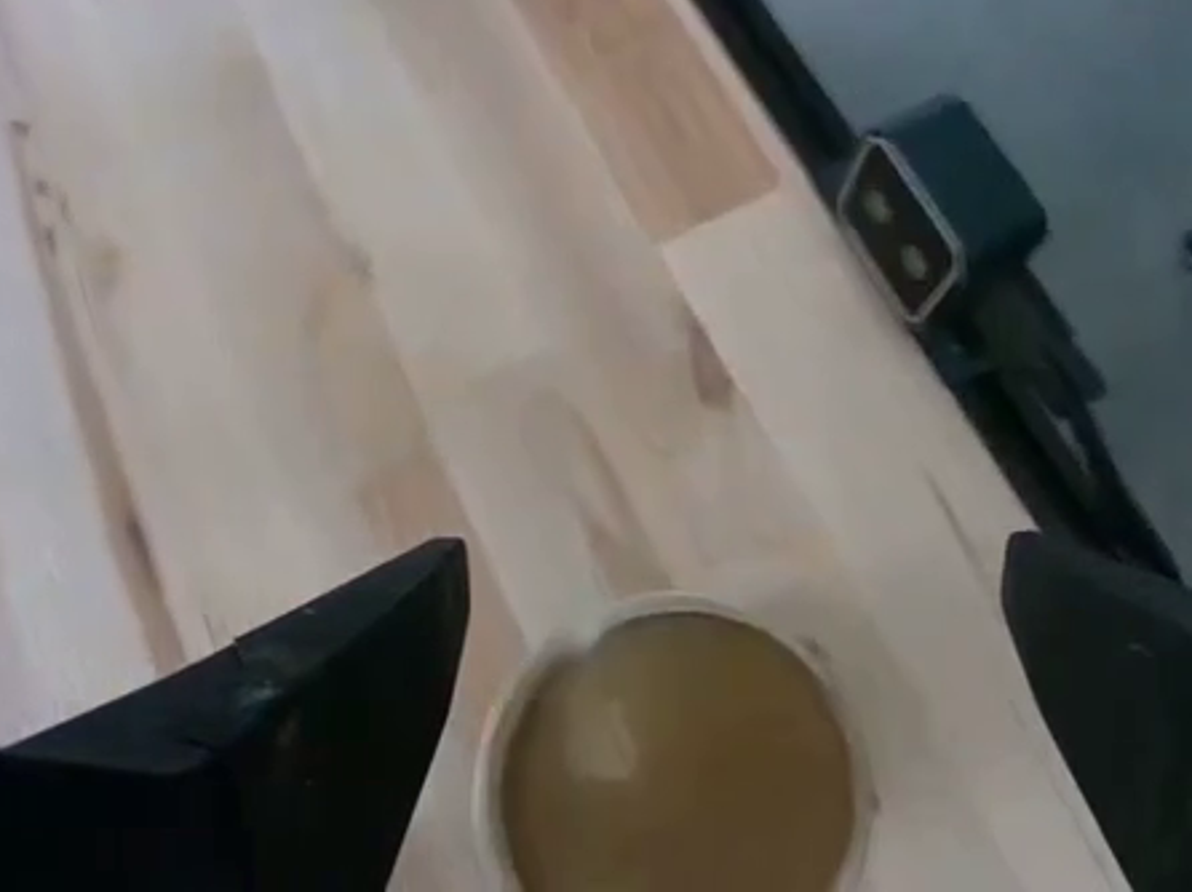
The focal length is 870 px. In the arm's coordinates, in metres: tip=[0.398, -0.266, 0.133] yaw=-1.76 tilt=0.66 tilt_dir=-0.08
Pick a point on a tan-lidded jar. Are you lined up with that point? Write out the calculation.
Tan-lidded jar: at (677, 749)
Where the gripper would land if lowered vertically: (727, 639)
Gap right in the image ≈ -0.008 m
Gap up in the image ≈ -0.022 m
Image right, in the arm's axes = (cos(yaw), sin(yaw)) = (cos(-1.76), sin(-1.76)) = (-0.188, -0.982)
Image up, in the arm's axes = (-sin(yaw), cos(yaw)) = (0.982, -0.188)
Move = gap right × image right + gap up × image up = -0.008 × (-0.188, -0.982) + (-0.022) × (0.982, -0.188) = (-0.020, 0.012) m
New position = tip + move = (0.398, -0.266) + (-0.020, 0.012) = (0.378, -0.254) m
Distance to move = √((-0.020)² + 0.012²) = 0.023 m
Lined up (within 0.02 m)? 0.023 ≥ 0.02, so no
